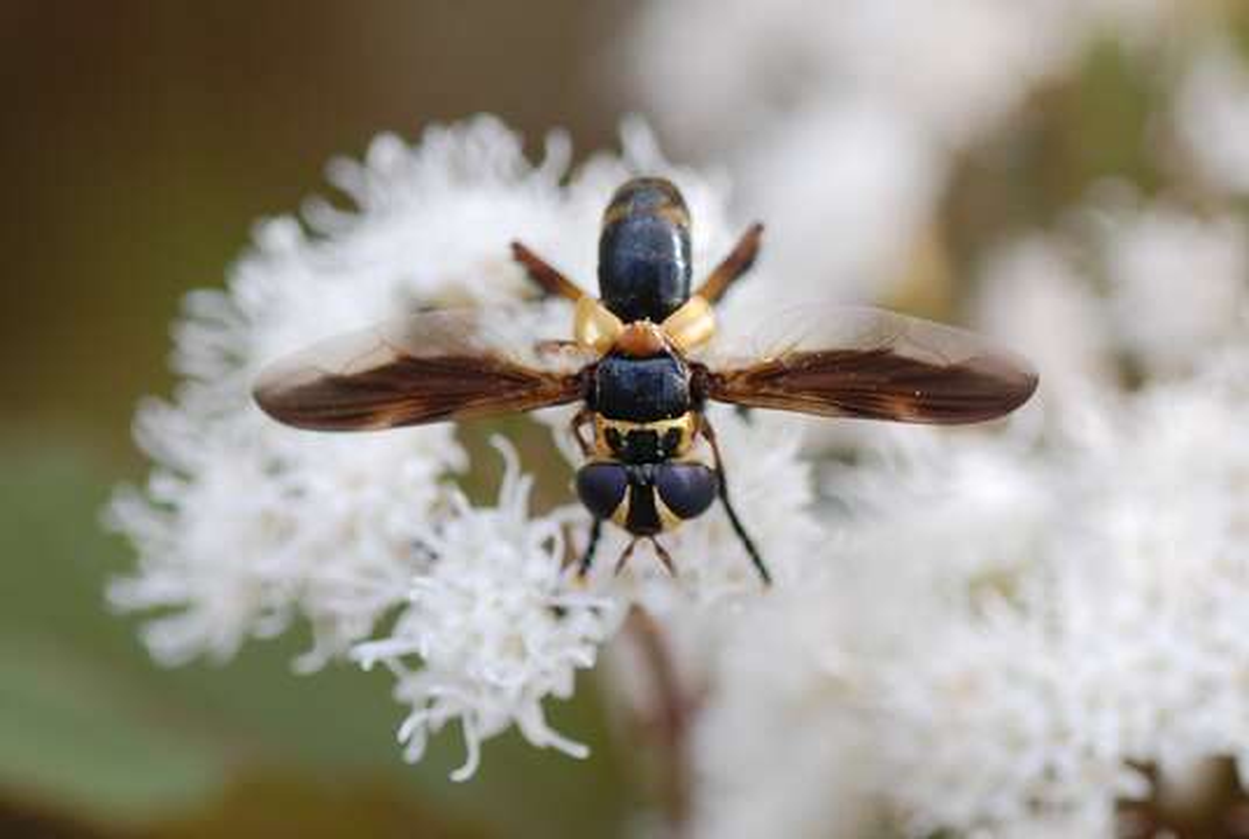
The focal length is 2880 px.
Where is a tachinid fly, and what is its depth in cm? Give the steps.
Position in the image: (646, 374)
Edges: (262, 381), (1031, 374)
Apparent size = sqrt((1031 - 262)**2 + (381 - 374)**2) = 769 px
Real size ~ 1.8 cm
Distance from the camera = focal length * real size / apparent size = 2880 * 1.8 / 769 = 6.7 cm
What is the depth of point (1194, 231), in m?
0.10
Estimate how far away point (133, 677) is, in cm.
8.8
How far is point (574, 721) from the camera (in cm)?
8.9
